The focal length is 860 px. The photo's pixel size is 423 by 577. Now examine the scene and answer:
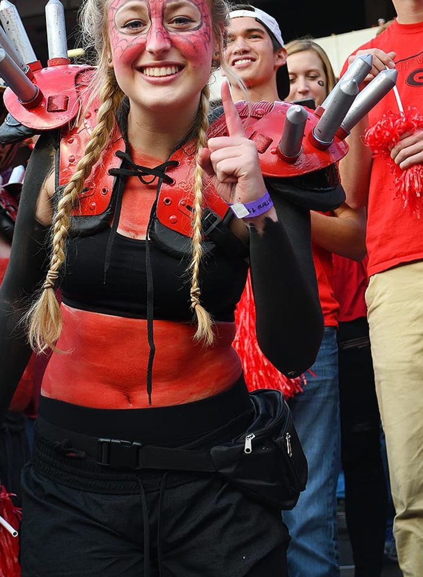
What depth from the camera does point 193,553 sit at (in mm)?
1692

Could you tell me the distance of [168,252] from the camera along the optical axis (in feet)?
5.87

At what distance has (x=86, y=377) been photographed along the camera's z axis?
183 centimetres

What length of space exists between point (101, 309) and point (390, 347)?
48.1 inches

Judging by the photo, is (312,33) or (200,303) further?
(312,33)

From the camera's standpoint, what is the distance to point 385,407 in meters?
2.72

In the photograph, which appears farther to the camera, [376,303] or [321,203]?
[376,303]

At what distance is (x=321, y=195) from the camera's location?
5.86 feet

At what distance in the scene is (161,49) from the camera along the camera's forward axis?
1773 mm

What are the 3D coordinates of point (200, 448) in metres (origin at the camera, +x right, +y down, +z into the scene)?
(-0.02, 0.33, 1.76)

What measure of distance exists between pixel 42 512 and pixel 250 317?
1.48 m

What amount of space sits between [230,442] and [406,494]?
1.02 metres

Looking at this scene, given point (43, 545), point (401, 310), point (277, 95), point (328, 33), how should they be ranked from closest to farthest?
point (43, 545) < point (401, 310) < point (277, 95) < point (328, 33)

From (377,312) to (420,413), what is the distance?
1.20 ft

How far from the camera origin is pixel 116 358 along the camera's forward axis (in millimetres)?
1802

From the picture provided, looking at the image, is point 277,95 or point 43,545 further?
point 277,95

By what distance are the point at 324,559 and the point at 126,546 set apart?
1.31 meters

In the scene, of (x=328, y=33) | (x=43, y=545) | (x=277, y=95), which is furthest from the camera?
(x=328, y=33)

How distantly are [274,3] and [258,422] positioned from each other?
12.3 meters

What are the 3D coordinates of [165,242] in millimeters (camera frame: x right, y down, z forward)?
(-97, -96, 1788)

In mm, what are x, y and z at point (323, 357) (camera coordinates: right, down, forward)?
(401, 248, 3092)

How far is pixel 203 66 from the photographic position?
1841 mm

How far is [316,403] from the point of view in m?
3.03
